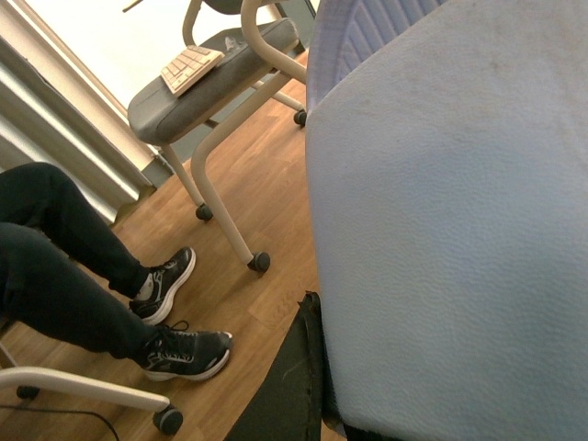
Distance of the spot at (x=406, y=385) from camera < 30 mm? No
How much more remote from the camera is the spot at (x=219, y=265) than the spot at (x=430, y=142)? No need to be exact. Answer in a sentence. The spot at (x=219, y=265) is farther by 985 mm.
Depth-wise, which is further back, the spot at (x=390, y=375) or the spot at (x=217, y=84)? Answer in a sentence. The farther one is the spot at (x=217, y=84).
Tell me the distance from the viewpoint to the spot at (x=380, y=421). No need to be exact. Tell me briefly. About 62 mm from the camera.
Camera distance of the spot at (x=348, y=300)? No need to be exact. Tell me briefly. Estimated at 71 mm.
How far apart, point to point, are the spot at (x=380, y=421) and the spot at (x=348, y=300)? No need to be exact. Tell me briefly. Around 21 mm, point to point.
Measure the spot at (x=406, y=385) to the spot at (x=390, y=375), straight line. No need to be exact. Answer in a sentence. It's about 3 mm.
In three-dimensional space, how far apart are the spot at (x=430, y=142) and the spot at (x=217, y=84)? No need to be exact. Answer in a sentence. I get 767 mm.
